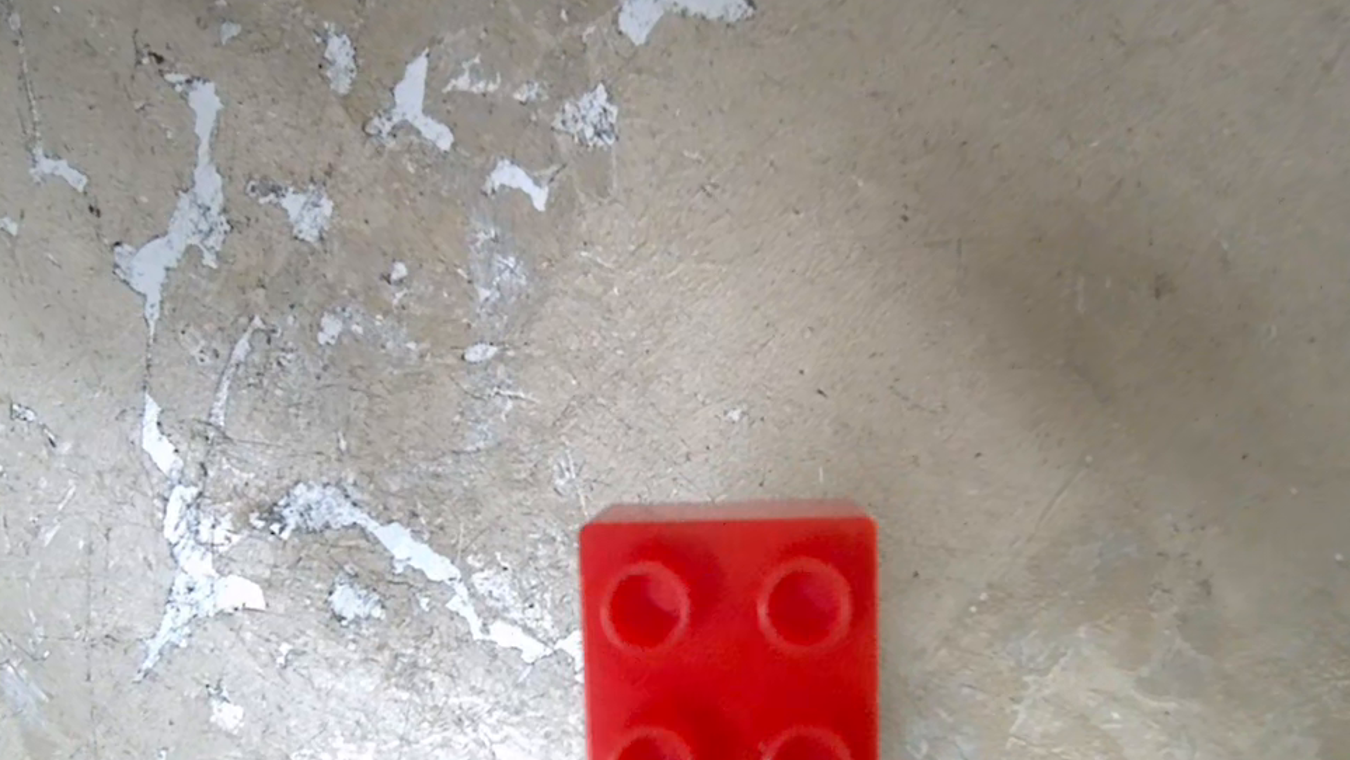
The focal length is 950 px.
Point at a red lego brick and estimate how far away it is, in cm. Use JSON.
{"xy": [725, 596], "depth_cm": 10.1}
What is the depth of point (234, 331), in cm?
24.2
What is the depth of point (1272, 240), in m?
0.216
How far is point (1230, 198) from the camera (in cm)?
21.6
